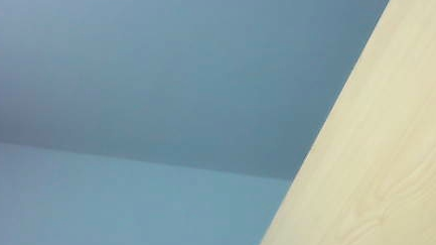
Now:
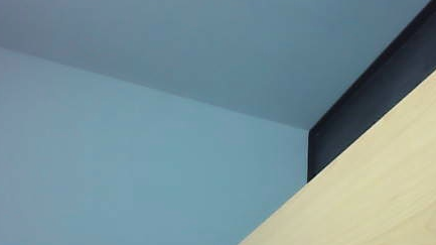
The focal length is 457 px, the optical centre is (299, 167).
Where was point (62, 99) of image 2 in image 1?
[79, 183]
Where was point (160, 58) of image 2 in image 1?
[164, 134]
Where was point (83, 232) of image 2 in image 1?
out of view
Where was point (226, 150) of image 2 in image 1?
[235, 212]
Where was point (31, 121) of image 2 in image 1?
[52, 207]
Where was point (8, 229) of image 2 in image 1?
out of view
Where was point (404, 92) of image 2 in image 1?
hidden
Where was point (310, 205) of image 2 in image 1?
[273, 241]
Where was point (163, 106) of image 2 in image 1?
[173, 178]
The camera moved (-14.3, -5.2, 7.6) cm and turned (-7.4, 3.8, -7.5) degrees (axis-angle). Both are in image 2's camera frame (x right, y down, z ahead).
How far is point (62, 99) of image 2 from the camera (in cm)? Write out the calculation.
In image 1: (79, 183)
Lens distortion: small
Without the rotation = (79, 183) rotated by (7.4, -3.8, 7.5) degrees = (42, 91)
Shift in x = 42 - 62 = -20 px
Pixels from centre = 42 - 299 = -257 px
Depth = (focal length · move right - pixels from centre · move ahead) / shift = (457 · (-14.3) - (-257) · 7.6) / (-20) = (-6535.1 - (-1953.2)) / (-20) = -4581.9 / (-20) = 229.1 cm
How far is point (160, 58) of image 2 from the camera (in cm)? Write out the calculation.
In image 1: (164, 134)
Lens distortion: small
Without the rotation = (164, 134) rotated by (7.4, -3.8, 7.5) degrees = (137, 52)
Shift in x = 137 - 160 = -23 px
Pixels from centre = 137 - 299 = -162 px
Depth = (focal length · move right - pixels from centre · move ahead) / shift = (457 · (-14.3) - (-162) · 7.6) / (-23) = (-6535.1 - (-1231.2)) / (-23) = -5303.9 / (-23) = 230.6 cm
